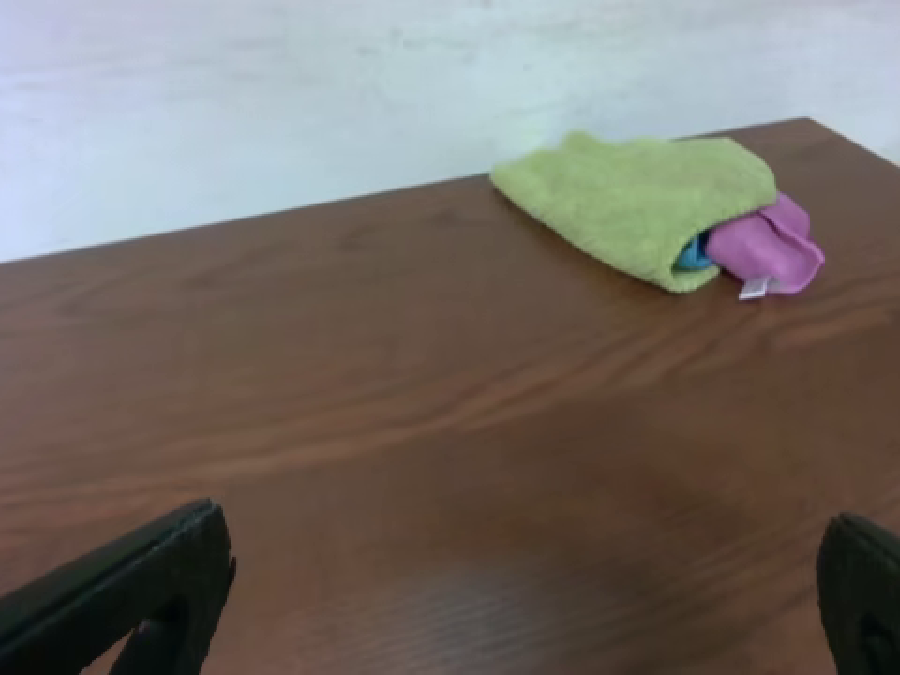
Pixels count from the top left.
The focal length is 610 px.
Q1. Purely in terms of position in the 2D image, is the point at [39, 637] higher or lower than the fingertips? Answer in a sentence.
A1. In the 2D image, the point at [39, 637] appears lower than the fingertips.

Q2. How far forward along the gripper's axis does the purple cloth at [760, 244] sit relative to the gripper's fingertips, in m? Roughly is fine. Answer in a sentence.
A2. The forward distance from the fingertips along the tool axis to the purple cloth at [760, 244] is 0.37 m.

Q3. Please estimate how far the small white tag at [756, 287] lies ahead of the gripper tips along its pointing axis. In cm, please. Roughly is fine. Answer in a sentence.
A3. Depth-wise, along the approach, the small white tag at [756, 287] lies in front of the fingers by 35 cm.

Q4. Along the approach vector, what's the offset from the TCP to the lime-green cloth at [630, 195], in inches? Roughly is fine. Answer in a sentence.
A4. The fingertips would come level with the lime-green cloth at [630, 195] after a forward move of 17 in.

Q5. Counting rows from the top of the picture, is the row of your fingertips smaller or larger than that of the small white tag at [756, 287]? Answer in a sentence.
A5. The row number is larger for the fingertips.

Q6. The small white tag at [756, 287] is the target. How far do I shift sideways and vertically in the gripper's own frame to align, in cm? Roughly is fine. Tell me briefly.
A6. Move the gripper 17 cm right and 8 cm down.

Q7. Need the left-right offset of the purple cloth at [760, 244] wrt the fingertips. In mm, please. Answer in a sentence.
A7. To line the gripper up with the purple cloth at [760, 244], it needs to move 179 mm right.

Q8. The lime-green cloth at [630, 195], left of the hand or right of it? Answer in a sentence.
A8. From the hand's current position, the lime-green cloth at [630, 195] is to the right.

